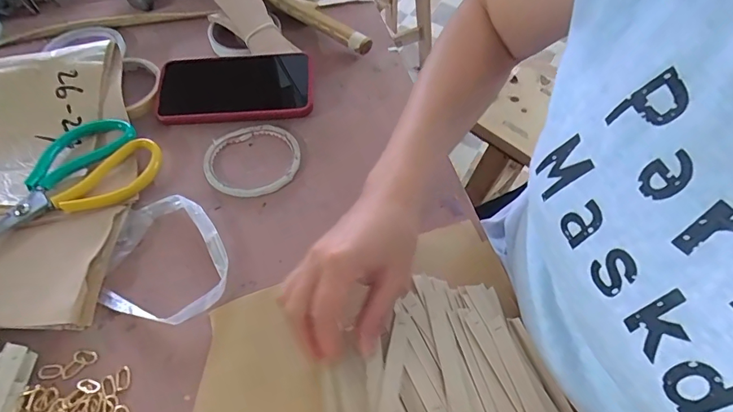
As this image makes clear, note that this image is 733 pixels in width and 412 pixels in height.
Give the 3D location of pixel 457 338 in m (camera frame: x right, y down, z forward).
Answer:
(0.070, 0.102, 0.339)

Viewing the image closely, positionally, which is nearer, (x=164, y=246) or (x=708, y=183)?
(x=708, y=183)

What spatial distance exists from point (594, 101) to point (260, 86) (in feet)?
3.03

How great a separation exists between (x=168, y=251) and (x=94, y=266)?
0.190ft

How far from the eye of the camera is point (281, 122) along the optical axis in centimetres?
46.8

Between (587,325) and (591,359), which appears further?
(591,359)

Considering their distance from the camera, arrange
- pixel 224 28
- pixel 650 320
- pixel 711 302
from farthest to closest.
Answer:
pixel 224 28
pixel 650 320
pixel 711 302

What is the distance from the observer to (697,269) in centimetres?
19.9

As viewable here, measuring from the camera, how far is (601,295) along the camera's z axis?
23.9cm

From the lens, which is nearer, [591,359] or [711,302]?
[711,302]

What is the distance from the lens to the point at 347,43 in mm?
511

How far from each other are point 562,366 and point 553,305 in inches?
1.63

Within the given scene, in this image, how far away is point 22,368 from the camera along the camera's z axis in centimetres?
32.9

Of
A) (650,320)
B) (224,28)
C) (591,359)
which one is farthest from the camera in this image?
(224,28)

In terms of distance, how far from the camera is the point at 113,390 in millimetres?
328

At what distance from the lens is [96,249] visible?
1.247ft

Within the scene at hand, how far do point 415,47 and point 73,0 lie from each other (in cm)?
98.1

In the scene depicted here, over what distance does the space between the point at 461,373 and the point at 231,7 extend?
1.549 feet

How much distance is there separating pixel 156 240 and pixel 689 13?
1.324ft

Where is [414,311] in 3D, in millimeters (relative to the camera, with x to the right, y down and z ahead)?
(38, 84, 353)

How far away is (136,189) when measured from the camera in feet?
1.34

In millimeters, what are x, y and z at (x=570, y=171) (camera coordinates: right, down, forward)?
(116, -19, 251)

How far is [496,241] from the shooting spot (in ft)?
1.43
